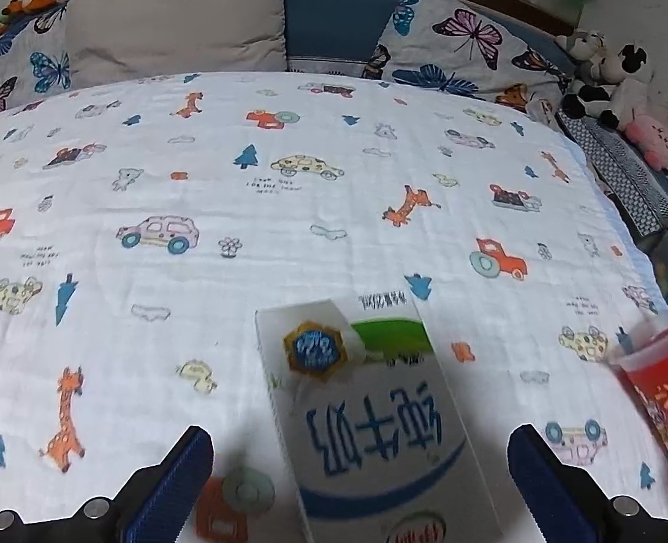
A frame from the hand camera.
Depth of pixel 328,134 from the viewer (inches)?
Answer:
12 in.
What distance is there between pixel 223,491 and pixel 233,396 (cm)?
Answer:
4 cm.
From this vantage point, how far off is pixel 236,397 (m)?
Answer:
0.16 m.
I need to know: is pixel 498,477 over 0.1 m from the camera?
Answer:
Yes.
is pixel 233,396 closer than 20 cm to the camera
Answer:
Yes.
